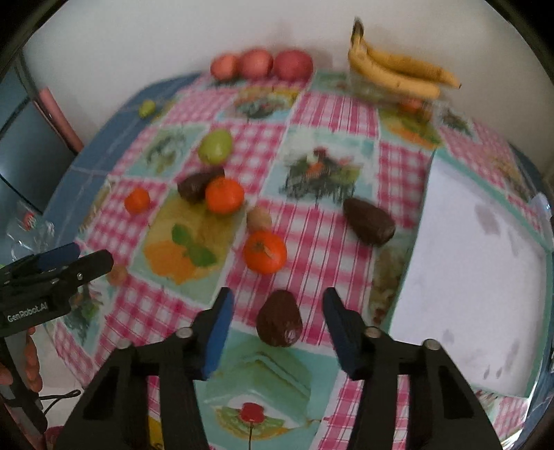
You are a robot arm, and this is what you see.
Input: What's the length of the vector from pixel (128,151) to pixel (427,135) (cm)? A rough figure will do. Tell me briefly.
Output: roughly 50 cm
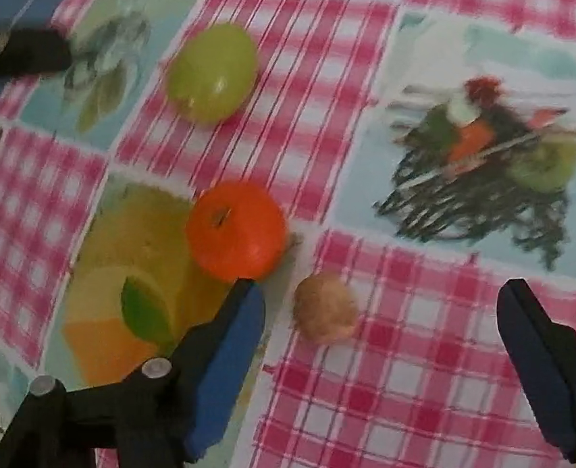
Input: What's the length of the vector from pixel (487,63) to pixel (522,243) (cm)? A rough figure will do. Tell me briefly.
Output: roughly 9 cm
